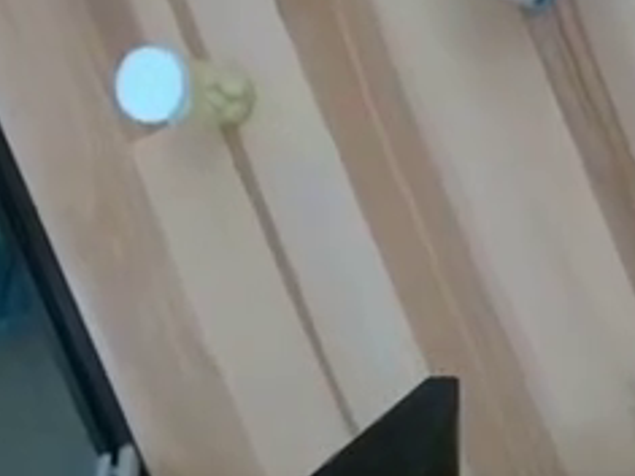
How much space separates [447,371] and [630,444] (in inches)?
3.14

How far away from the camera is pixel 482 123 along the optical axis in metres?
0.343

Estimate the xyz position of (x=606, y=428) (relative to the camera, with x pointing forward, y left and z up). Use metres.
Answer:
(0.332, -0.115, -0.076)

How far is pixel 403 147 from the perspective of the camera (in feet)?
1.167

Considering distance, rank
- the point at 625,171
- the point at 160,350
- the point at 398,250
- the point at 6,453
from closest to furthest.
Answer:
the point at 625,171 → the point at 398,250 → the point at 160,350 → the point at 6,453

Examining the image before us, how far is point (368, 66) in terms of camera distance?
1.178 ft

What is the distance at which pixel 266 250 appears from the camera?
15.05 inches

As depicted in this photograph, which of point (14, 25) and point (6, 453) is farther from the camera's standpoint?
point (6, 453)

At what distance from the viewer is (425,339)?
1.175 feet

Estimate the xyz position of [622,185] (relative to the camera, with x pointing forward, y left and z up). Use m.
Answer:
(0.324, -0.118, 0.020)

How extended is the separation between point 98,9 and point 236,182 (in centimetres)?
9.6

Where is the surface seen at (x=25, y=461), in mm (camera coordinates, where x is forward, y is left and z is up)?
(1494, 456, -359)

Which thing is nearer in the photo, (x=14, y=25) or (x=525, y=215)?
(x=525, y=215)

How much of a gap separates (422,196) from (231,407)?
127mm

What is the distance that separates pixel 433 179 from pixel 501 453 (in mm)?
115

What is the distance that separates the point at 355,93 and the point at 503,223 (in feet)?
0.264

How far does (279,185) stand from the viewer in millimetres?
377

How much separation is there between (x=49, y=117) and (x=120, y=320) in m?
0.094

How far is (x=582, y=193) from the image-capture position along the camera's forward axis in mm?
330

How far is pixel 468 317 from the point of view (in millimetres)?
351

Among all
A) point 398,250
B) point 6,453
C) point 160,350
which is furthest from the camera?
point 6,453

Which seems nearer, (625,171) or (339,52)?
(625,171)

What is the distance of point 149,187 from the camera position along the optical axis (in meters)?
0.400
